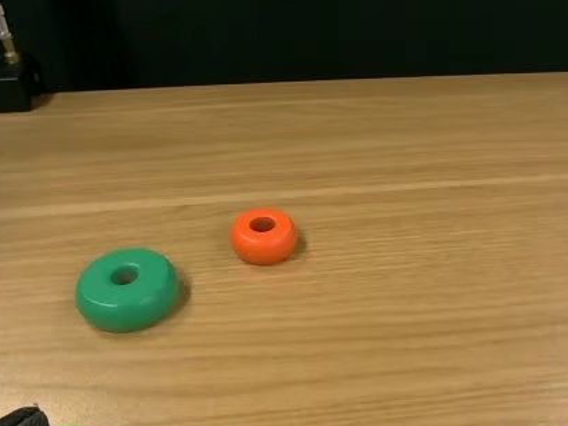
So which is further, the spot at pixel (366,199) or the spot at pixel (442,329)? The spot at pixel (366,199) is deeper.
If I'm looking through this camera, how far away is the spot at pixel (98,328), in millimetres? 308 mm from the camera.
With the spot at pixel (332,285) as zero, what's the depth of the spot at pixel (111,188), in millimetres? The spot at pixel (111,188) is farther by 99 mm.
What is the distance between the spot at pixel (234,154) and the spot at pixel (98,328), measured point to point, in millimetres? That's roughly 214 mm.
